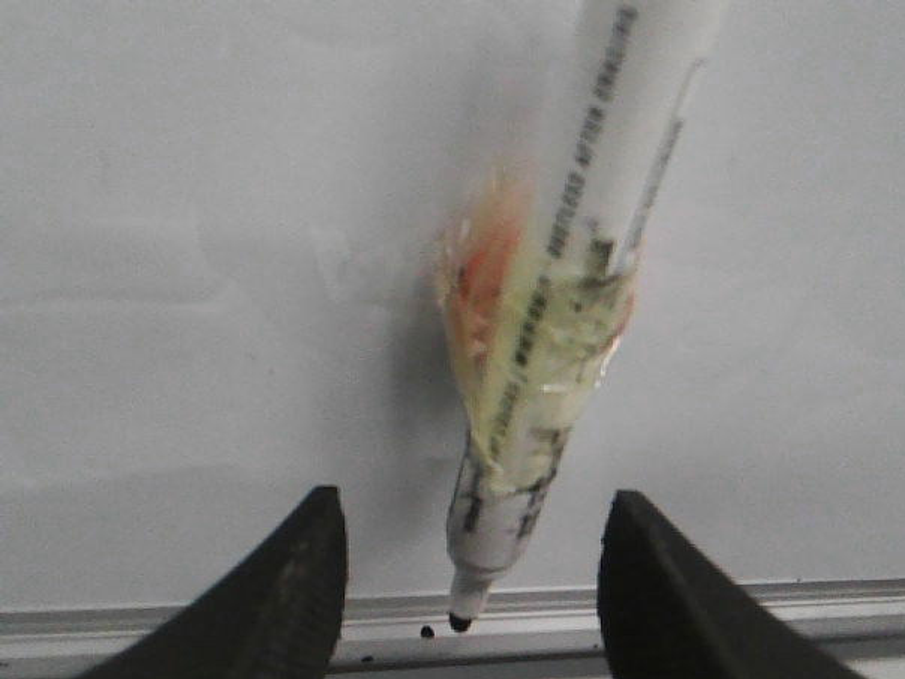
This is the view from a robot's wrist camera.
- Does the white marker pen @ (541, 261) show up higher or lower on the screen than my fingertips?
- higher
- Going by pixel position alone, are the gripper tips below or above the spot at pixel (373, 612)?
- above
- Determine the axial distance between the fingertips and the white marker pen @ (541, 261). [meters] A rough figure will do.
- about 0.02m
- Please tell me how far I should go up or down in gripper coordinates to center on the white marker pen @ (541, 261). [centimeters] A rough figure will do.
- 4cm up
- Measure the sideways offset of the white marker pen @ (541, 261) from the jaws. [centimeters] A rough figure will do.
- 1cm right
